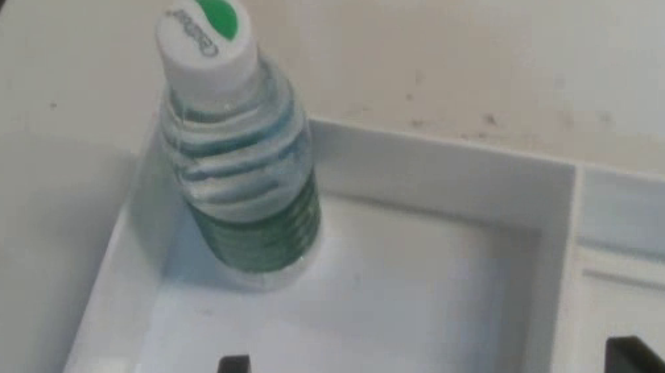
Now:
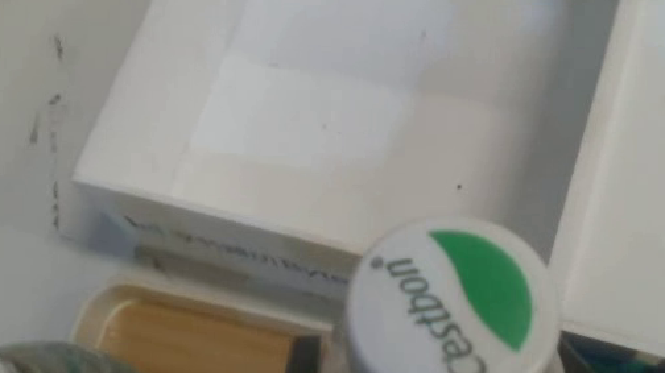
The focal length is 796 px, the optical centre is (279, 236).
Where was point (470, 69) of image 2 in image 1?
[405, 309]
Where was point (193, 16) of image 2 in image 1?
[137, 260]
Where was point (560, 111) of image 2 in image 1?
[490, 361]
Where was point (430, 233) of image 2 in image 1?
moved
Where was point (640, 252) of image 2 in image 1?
out of view
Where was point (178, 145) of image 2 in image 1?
out of view
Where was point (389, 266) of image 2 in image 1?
moved
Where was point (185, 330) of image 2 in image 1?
out of view
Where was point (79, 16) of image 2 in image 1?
[8, 218]
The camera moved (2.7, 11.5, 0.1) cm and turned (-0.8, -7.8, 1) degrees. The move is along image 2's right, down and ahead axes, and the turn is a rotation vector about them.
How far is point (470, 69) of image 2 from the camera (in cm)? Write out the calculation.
In image 1: (405, 309)
Lens distortion: small
Corrected for the turn = (405, 309) rotated by (0.8, 7.8, -1) degrees = (520, 297)
Disparity in y = 297 − 69 = 228 px
Pixels from centre = 297 − 236 = 61 px
Depth = (focal length × move down − pixels from centre × move ahead) ÷ disparity = (796 × 11.5 − 61 × 0.1) ÷ 228 = (9154 − 6.1) ÷ 228 = 9147.9 ÷ 228 = 40.1 cm
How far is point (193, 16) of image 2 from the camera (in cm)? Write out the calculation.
In image 1: (137, 260)
Lens distortion: small
Corrected for the turn = (137, 260) rotated by (0.8, 7.8, -1) degrees = (247, 250)
Disparity in y = 250 − 16 = 234 px
Pixels from centre = 250 − 236 = 14 px
Depth = (focal length × move down − pixels from centre × move ahead) ÷ disparity = (796 × 11.5 − 14 × 0.1) ÷ 234 = (9154 − 1.4) ÷ 234 = 9152.6 ÷ 234 = 39.1 cm
